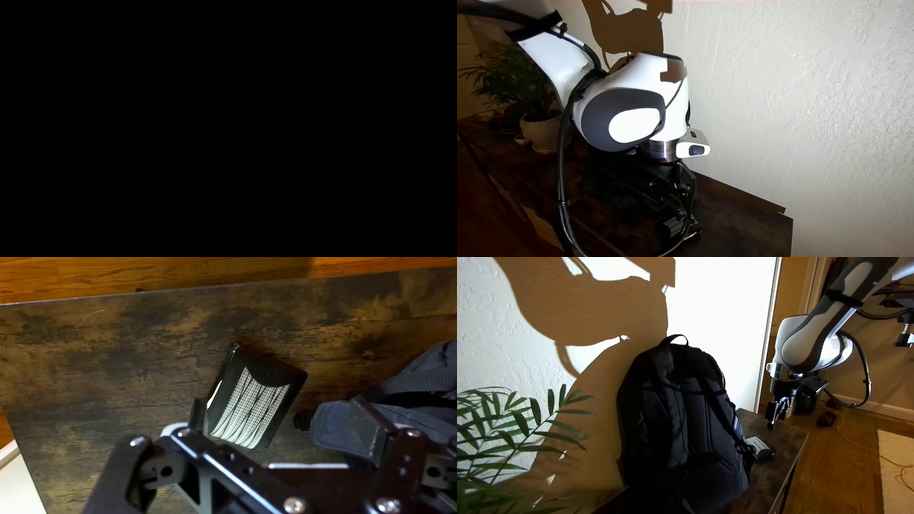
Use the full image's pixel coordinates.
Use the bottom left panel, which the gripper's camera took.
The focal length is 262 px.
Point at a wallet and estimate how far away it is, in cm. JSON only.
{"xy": [256, 399], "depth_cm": 28.6}
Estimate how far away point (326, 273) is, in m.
0.991
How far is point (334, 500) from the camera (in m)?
0.081
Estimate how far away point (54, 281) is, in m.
0.989
